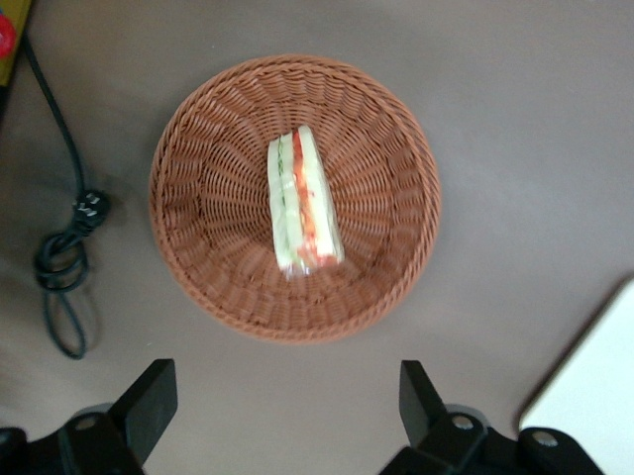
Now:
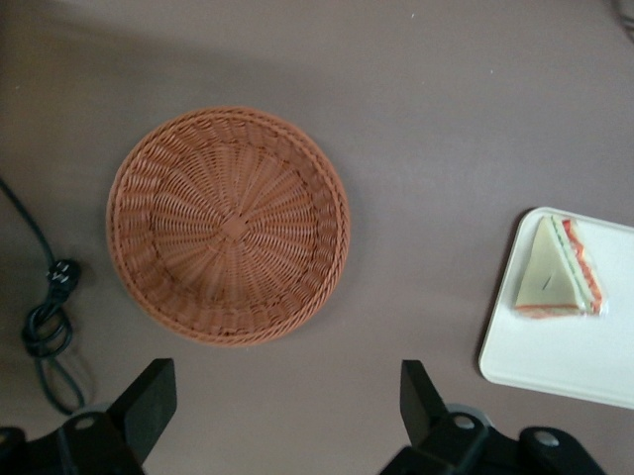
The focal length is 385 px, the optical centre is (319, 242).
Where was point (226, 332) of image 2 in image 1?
[256, 322]
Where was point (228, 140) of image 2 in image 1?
[316, 100]
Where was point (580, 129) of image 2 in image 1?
out of view
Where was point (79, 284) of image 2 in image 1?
[106, 221]
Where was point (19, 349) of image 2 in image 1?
[28, 274]
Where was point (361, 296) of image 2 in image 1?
[413, 317]
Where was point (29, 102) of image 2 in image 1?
out of view
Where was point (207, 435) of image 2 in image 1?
[205, 415]
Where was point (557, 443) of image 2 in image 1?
on the gripper
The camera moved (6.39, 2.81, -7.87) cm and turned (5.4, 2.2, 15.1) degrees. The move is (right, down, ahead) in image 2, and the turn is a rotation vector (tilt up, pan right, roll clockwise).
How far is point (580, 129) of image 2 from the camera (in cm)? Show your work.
Same point in image 1: out of view, so can't triangulate
Depth by eye ~ 52.8 cm
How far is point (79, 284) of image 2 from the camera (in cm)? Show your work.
Same point in image 1: (106, 221)
Lens distortion: small
Corrected for the turn = (106, 221) rotated by (-5.4, -2.2, -15.1) degrees = (92, 317)
Disparity in y = 317 - 284 = 33 px
Pixels from centre = 317 - 242 = 75 px
Depth = (focal length * move down - pixels from centre * move ahead) / disparity = (385 * 2.81 - 75 * (-7.87)) / 33 = (1081.85 - (-590.25)) / 33 = 1672.1 / 33 = 50.7 cm
